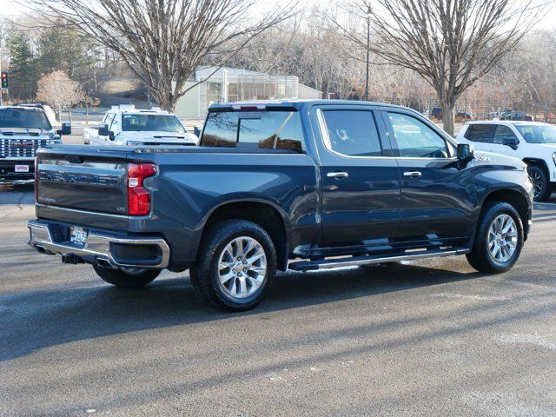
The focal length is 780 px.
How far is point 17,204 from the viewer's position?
1570 centimetres

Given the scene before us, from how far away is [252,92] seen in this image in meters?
65.9

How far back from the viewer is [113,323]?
656 centimetres

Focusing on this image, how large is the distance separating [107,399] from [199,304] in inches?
101

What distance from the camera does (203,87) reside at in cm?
7331

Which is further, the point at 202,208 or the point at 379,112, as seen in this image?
the point at 379,112

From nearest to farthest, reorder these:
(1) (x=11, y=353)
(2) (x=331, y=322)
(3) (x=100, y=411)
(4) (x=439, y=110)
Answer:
(3) (x=100, y=411) < (1) (x=11, y=353) < (2) (x=331, y=322) < (4) (x=439, y=110)

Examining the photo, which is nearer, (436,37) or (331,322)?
(331,322)

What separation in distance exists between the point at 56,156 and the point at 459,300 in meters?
4.06

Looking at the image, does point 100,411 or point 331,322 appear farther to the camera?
point 331,322

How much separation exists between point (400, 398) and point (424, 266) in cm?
481

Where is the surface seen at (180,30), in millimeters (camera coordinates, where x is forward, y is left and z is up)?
(21750, 2735, 4972)

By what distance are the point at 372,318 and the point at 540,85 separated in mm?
70145

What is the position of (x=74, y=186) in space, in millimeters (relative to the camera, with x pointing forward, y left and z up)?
(6836, 1792, 195)

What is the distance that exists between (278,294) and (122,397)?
321 centimetres

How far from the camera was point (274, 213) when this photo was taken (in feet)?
23.7

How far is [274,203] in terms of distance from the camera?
7039 mm

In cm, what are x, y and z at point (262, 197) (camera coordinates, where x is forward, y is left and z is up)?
(695, 14, 10)

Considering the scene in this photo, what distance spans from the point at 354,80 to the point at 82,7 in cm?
5010

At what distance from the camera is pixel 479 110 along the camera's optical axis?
67812 mm

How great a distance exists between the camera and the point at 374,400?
15.8 feet

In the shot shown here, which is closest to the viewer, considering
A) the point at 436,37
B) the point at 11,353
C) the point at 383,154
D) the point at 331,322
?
the point at 11,353

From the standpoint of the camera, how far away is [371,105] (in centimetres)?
799
